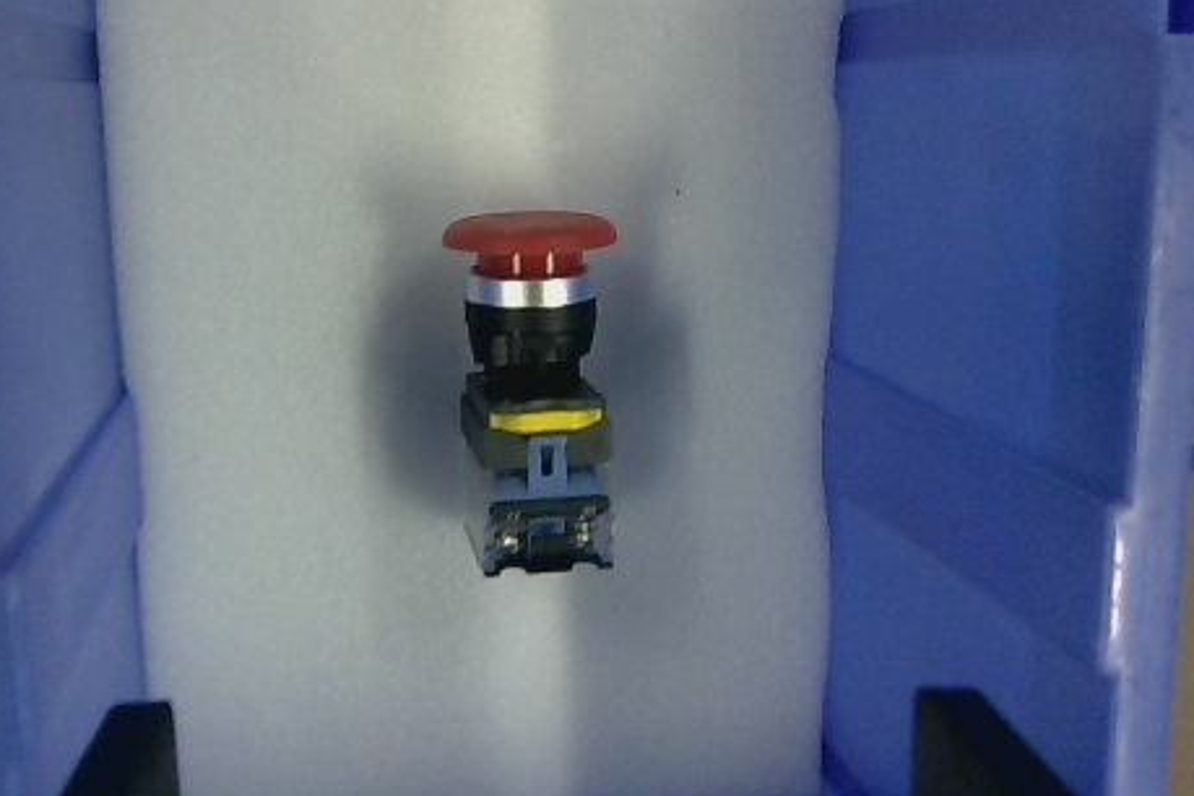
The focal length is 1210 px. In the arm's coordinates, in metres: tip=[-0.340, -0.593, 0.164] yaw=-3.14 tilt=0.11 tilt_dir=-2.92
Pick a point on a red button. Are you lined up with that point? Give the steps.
Red button: pixel (521, 245)
Spot straight below the gripper: (436, 465)
Error right in the image ≈ 0.016 m
Error up in the image ≈ 0.057 m
Image right, in the arm's axes = (cos(yaw), sin(yaw)) = (cos(-3.14), sin(-3.14)) = (-1.000, -0.002)
Image up, in the arm's axes = (-sin(yaw), cos(yaw)) = (0.002, -1.000)
Move = error right × image right + error up × image up = 0.016 × (-1.000, -0.002) + 0.057 × (0.002, -1.000) = (-0.016, -0.057) m
Goal = tip + move = (-0.340, -0.593) + (-0.016, -0.057) = (-0.356, -0.650) m
Distance to move = √((-0.016)² + (-0.057)²) = 0.059 m
Lined up (within 0.02 m)? 0.059 ≥ 0.02, so no
